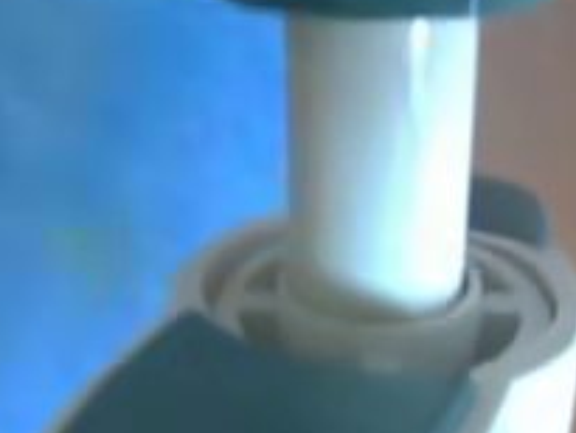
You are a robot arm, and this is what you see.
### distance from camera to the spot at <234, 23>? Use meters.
0.308 meters.

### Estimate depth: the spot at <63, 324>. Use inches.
It's about 12.5 inches away.

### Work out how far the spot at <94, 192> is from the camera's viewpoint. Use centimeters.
Somewhere near 30.8 centimeters.

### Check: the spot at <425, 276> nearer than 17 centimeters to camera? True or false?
true

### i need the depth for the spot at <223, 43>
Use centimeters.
About 30.8 centimeters.

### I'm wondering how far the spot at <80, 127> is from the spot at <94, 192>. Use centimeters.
About 2.3 centimeters.

